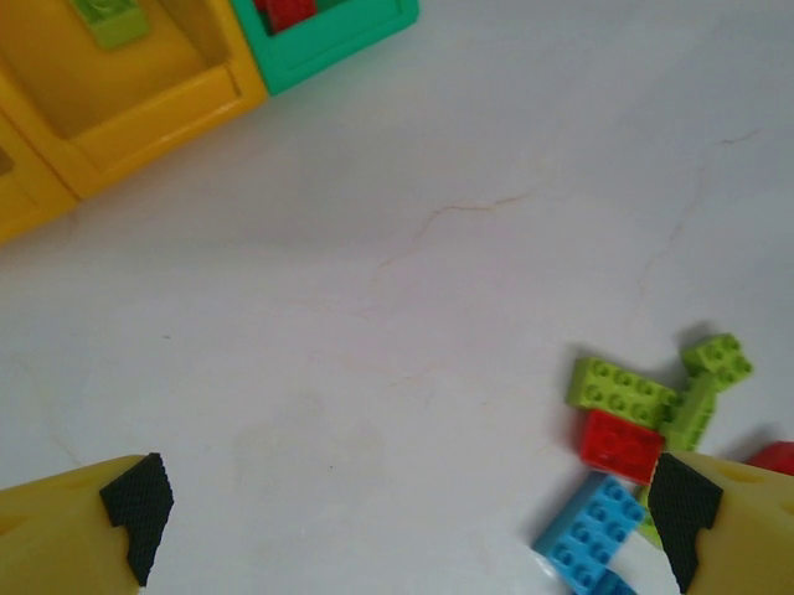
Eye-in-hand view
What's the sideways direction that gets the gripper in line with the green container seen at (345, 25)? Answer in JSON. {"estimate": "left"}
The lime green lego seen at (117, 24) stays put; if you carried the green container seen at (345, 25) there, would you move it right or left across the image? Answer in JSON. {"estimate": "left"}
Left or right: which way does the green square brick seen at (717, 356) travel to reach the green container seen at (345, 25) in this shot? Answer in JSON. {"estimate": "left"}
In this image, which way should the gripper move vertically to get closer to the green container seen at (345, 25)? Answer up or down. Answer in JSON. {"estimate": "up"}
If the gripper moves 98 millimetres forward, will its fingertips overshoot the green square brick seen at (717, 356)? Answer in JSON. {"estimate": false}
